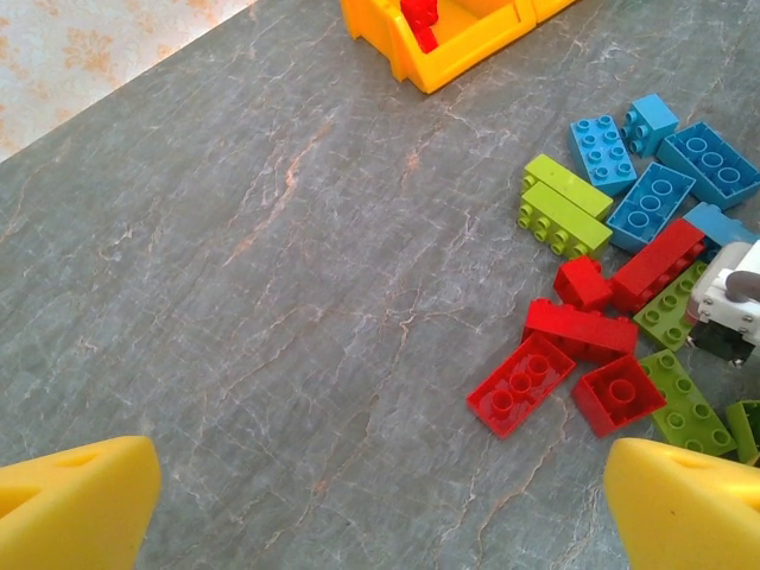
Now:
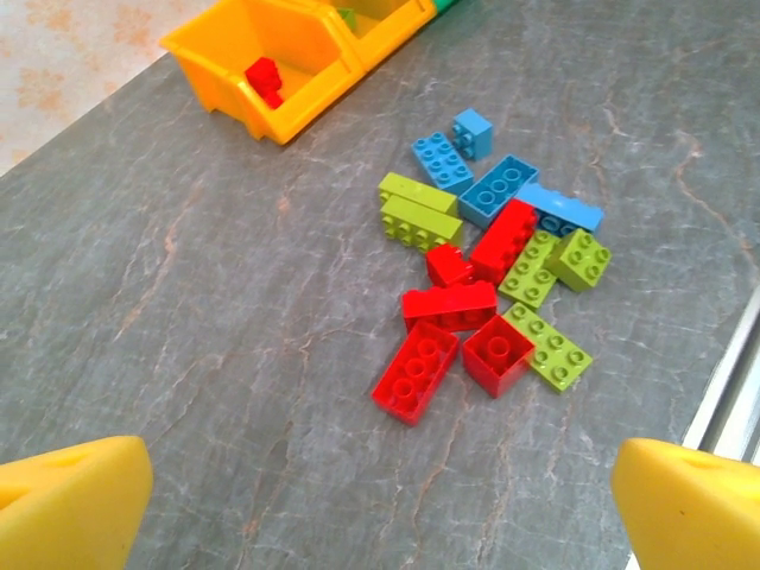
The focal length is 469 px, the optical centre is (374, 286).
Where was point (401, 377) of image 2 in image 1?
[502, 386]
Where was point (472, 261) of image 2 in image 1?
[613, 282]
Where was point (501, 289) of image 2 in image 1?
[637, 320]
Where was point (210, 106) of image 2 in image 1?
[356, 32]
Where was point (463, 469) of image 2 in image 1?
[544, 500]
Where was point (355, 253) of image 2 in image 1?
[479, 234]
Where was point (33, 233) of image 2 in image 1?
[166, 136]
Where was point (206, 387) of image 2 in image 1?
[301, 337]
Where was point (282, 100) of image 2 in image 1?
[436, 42]
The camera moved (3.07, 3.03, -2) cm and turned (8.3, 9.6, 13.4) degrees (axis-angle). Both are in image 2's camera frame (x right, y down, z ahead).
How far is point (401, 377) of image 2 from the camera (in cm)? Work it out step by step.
Match in image 1: (502, 386)
Lens distortion: small
With the camera's turn undone = (502, 386) rotated by (-8.3, -9.6, -13.4) degrees = (452, 430)
Disparity in y = 430 - 377 = 53 px
Pixels from centre = 430 - 286 = 144 px
Depth = (focal length · move down - pixels from centre · move ahead) / disparity = (469 · 3.03 - 144 · (-2)) / 53 = (1421.07 - (-288)) / 53 = 1709.07 / 53 = 32.2 cm
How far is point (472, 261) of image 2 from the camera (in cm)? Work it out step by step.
Match in image 1: (613, 282)
Lens distortion: small
With the camera's turn undone = (613, 282) rotated by (-8.3, -9.6, -13.4) degrees = (523, 305)
Disparity in x = 523 - 472 = 51 px
Pixels from centre = 523 - 374 = 149 px
Depth = (focal length · move right - pixels from centre · move ahead) / disparity = (469 · 3.07 - 149 · (-2)) / 51 = (1439.83 - (-298)) / 51 = 1737.83 / 51 = 34.1 cm
